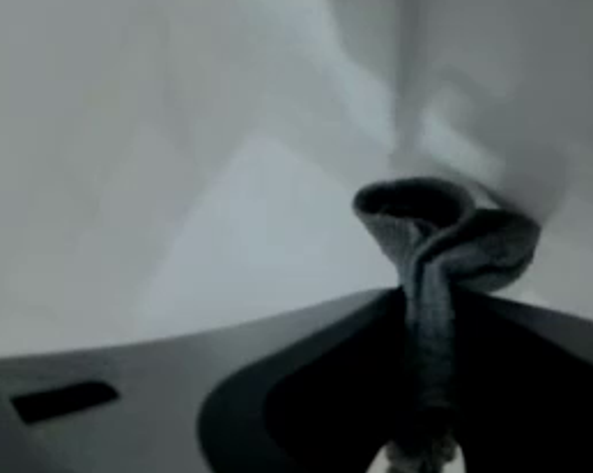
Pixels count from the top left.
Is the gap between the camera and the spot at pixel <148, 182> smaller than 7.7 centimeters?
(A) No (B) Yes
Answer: A
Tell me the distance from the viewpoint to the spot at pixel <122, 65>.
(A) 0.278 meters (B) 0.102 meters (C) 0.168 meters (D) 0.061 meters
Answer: C
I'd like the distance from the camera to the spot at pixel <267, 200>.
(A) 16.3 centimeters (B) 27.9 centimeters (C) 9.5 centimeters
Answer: A
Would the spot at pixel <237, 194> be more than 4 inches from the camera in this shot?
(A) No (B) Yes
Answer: B
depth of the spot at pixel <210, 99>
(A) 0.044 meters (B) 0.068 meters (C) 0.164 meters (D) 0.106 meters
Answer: C
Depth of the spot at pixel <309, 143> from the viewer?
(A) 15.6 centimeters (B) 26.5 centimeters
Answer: A
